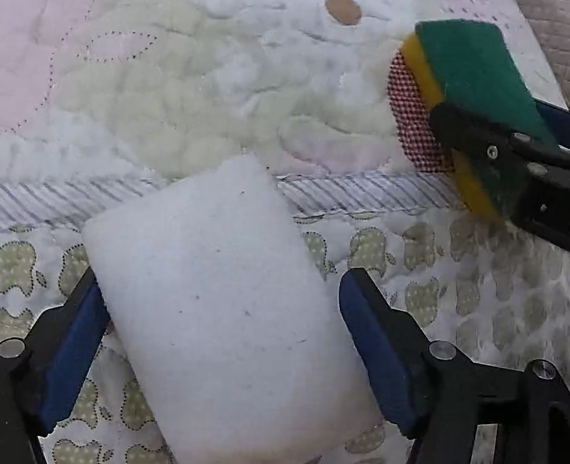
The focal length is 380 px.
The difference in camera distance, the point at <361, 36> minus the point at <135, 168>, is 5 cm.
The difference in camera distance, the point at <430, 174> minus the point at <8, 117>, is 5 cm.
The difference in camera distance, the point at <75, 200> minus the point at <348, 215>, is -3 cm.
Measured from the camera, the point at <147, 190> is 13 cm away.
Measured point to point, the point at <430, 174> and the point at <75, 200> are 15 cm apart.
